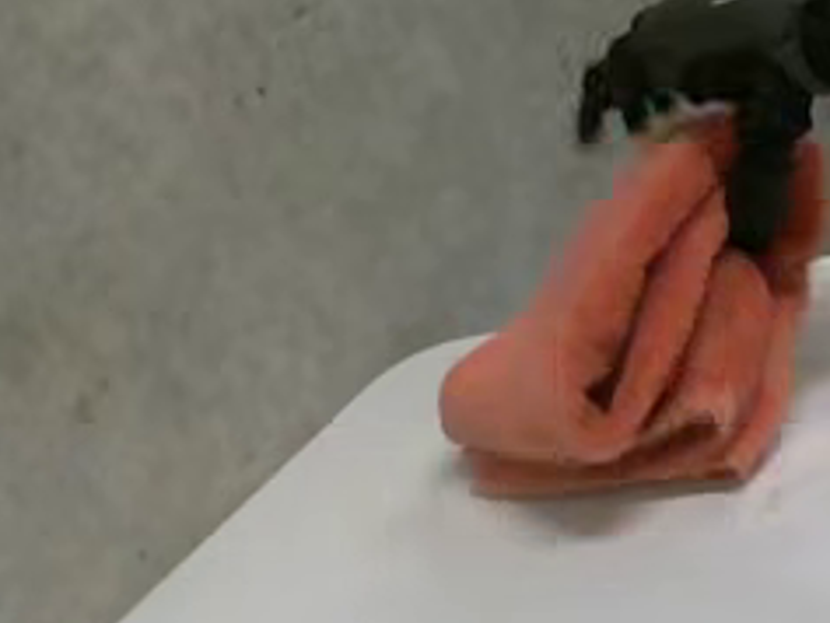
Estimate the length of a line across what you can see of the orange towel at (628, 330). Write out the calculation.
Actual size ≈ 16.3 cm
Edge pixels: (597, 488), (666, 141)
Size in pixels = √((666 − 597)² + (488 − 141)²) = 354 px
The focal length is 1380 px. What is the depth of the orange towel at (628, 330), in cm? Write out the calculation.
Distance from the camera = focal length × actual size / size in pixels = 1380 × 16.3 / 354 = 63.5 cm
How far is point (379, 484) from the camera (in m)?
0.76
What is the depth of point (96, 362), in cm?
77.1
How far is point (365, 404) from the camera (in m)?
0.90
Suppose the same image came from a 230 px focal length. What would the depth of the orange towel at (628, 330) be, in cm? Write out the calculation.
Distance from the camera = focal length × actual size / size in pixels = 230 × 16.3 / 354 = 10.6 cm
